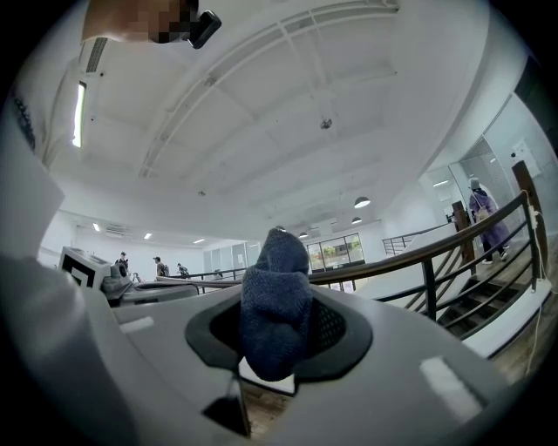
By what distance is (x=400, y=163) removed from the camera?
2.599 meters

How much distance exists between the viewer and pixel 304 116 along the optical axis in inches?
88.00

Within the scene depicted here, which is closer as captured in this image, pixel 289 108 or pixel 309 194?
pixel 289 108

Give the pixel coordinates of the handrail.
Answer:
[435, 251]

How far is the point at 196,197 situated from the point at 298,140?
11.113 feet

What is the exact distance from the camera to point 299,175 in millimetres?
4150

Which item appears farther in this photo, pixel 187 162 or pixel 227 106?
pixel 187 162

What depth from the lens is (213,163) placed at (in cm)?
293.9

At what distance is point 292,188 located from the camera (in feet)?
15.794

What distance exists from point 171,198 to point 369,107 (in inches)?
208.68

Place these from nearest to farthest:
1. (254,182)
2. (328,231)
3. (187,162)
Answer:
1. (187,162)
2. (254,182)
3. (328,231)

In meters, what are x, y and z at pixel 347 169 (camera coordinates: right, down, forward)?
(2.187, -1.677, 4.053)

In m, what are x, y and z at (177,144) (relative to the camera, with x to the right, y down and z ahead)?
(-2.177, -1.546, 2.074)

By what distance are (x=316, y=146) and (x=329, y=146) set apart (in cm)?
35.1

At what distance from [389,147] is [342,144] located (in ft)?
4.493

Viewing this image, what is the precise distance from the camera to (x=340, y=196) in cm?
550.0

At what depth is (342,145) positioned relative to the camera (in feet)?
10.081

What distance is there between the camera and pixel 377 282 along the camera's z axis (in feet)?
5.606

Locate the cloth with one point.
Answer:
(276,304)
